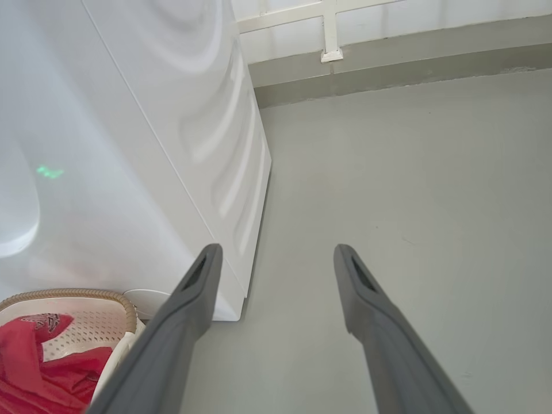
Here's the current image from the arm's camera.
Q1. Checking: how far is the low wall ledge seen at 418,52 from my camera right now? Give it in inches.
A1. 38

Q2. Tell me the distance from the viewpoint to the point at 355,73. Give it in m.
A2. 0.95

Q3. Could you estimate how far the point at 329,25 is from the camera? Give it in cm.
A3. 98

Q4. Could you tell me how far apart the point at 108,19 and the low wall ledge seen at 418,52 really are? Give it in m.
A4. 1.00

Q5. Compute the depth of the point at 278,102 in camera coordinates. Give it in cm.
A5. 104

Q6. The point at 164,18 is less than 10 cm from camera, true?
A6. no

